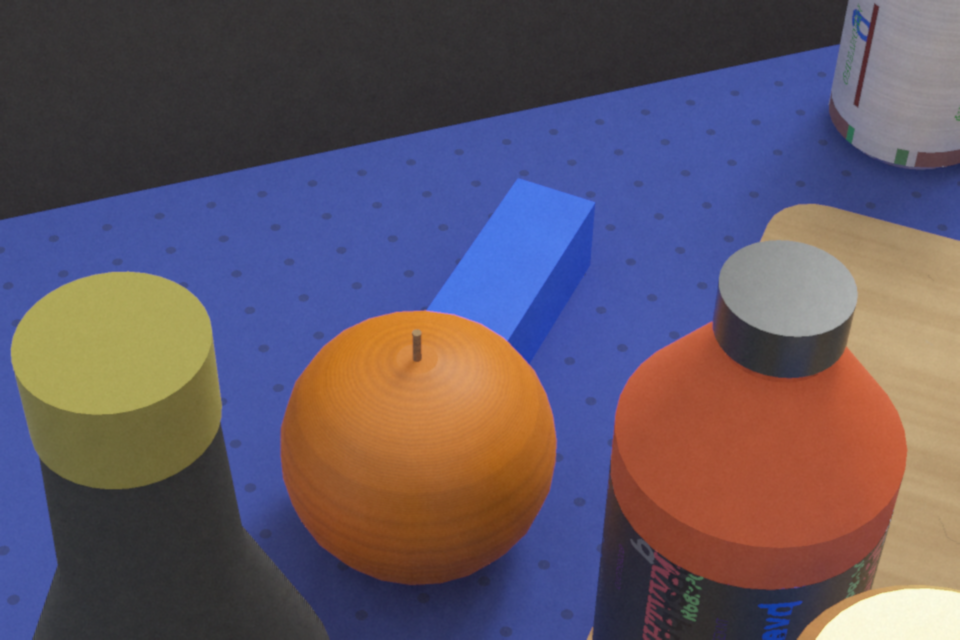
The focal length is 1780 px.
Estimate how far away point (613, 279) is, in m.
0.613
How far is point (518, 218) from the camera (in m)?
0.591
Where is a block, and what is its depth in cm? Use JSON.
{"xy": [523, 266], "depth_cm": 57.5}
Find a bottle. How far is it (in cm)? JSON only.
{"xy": [750, 463], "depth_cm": 39.3}
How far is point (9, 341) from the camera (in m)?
0.588
